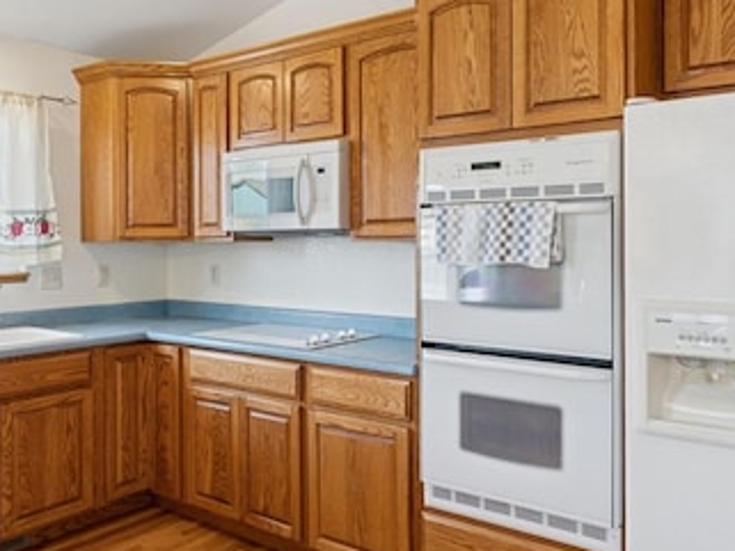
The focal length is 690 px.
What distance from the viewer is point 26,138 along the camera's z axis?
3.44 metres

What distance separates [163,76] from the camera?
3.56 m

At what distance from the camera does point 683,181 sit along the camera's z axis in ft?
5.92

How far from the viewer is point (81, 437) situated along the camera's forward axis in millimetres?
3095

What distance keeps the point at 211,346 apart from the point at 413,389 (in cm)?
106

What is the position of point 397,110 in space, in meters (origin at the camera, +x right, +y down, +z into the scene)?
(0.12, -0.68, 2.84)

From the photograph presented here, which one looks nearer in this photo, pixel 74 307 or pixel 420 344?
pixel 420 344

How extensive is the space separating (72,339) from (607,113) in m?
2.39

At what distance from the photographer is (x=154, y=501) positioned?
350cm

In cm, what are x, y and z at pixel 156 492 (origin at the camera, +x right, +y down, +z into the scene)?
(-105, 108, 342)

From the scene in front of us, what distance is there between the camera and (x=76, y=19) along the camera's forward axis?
3.37 metres

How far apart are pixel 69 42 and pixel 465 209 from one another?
252 cm

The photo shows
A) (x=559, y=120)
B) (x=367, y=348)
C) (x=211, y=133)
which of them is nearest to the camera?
(x=559, y=120)

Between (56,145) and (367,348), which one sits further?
(56,145)

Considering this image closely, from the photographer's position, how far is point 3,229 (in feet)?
11.1

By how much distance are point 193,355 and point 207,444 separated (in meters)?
0.41

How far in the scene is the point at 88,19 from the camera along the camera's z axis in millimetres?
3389

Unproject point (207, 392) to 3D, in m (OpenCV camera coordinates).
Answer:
(-0.74, 0.54, 3.16)

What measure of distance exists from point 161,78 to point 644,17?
7.91ft

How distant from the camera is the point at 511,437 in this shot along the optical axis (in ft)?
7.33

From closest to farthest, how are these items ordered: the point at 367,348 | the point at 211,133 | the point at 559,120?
the point at 559,120, the point at 367,348, the point at 211,133

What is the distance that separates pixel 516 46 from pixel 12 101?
8.37 feet
